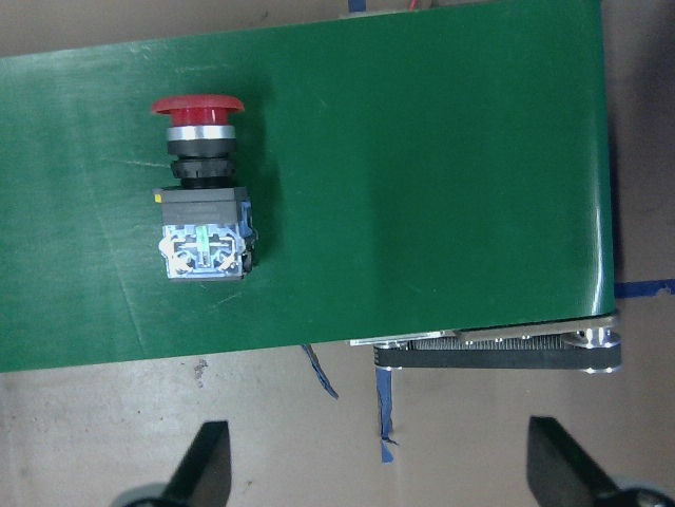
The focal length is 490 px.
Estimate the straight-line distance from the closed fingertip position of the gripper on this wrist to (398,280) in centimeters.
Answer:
9.3

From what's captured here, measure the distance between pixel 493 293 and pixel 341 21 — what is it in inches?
5.81

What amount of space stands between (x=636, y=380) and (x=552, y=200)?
16.2cm

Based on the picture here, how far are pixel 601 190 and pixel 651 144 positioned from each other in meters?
0.098

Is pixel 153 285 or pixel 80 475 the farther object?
pixel 80 475

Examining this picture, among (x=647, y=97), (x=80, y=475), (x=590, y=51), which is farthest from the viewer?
(x=80, y=475)

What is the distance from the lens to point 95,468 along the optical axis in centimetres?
32.9

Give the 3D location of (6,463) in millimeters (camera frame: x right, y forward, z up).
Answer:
(-226, 330, -142)

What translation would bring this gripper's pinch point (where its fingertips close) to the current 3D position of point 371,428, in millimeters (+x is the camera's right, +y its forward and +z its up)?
(9, 163, -57)

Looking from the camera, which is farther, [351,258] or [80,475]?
[80,475]

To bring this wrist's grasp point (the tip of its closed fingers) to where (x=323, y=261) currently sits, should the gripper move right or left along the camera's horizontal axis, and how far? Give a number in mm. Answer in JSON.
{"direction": "left", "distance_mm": 20}

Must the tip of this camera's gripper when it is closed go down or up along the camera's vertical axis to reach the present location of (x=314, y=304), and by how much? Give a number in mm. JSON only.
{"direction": "up", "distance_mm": 32}

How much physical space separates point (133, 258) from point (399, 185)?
13.5 centimetres

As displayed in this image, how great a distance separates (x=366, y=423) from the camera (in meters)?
0.323

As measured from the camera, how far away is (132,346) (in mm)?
244

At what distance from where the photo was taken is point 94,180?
0.781 feet

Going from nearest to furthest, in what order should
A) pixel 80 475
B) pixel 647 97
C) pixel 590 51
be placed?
pixel 590 51
pixel 647 97
pixel 80 475

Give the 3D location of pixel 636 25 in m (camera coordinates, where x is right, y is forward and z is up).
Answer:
(0.178, 0.293, 0.137)

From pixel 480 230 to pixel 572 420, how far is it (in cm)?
16.8

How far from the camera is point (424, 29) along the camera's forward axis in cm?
22.8

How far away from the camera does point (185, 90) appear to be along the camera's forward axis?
23.3 cm

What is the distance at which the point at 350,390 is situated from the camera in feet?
1.052

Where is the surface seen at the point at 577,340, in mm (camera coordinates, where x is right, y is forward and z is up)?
(118, 244, -43)

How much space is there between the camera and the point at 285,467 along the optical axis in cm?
32.7

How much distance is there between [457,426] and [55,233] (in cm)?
26.2

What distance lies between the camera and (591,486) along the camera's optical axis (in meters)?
0.110

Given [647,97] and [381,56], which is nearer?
[381,56]
